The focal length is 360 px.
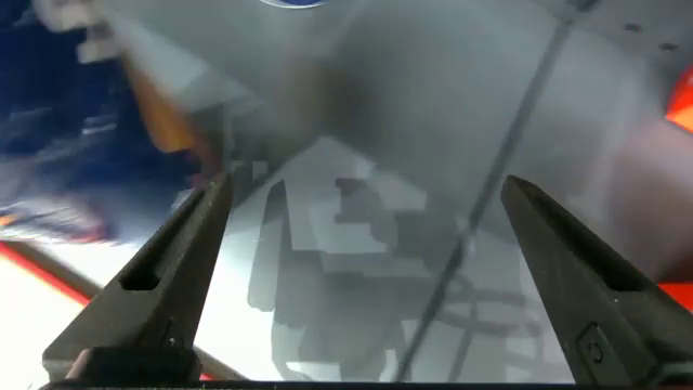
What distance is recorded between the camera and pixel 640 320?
0.070m

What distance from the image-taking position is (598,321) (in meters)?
0.077

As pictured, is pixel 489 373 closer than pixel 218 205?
No

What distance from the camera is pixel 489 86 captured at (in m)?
0.238

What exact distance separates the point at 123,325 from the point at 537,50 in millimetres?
287

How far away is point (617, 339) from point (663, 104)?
0.259m

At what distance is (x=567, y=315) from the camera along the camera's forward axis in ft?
0.291

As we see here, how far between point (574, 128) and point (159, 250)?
10.11 inches

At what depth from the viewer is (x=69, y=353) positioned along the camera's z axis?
6.2 centimetres

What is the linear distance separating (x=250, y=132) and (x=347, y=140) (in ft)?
0.185

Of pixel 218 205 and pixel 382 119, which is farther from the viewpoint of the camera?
pixel 382 119

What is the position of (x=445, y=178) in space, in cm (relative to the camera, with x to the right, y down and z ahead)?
(5.9, -1.1, 21.3)

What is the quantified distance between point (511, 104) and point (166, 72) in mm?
220

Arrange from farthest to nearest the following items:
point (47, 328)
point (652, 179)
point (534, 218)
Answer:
point (652, 179) > point (47, 328) > point (534, 218)

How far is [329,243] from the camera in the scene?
192 millimetres

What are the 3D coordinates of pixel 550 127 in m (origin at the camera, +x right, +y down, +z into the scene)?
(0.136, -0.046, 0.235)

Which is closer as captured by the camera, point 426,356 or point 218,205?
point 218,205

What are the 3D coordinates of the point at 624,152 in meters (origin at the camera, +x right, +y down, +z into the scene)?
(0.186, -0.030, 0.236)

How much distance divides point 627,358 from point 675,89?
0.271 m

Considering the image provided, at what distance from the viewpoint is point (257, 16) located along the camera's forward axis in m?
0.230

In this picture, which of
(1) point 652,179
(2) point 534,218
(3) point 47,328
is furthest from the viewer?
(1) point 652,179

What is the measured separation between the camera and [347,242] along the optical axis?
7.62 inches

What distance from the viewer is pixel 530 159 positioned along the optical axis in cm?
22.6
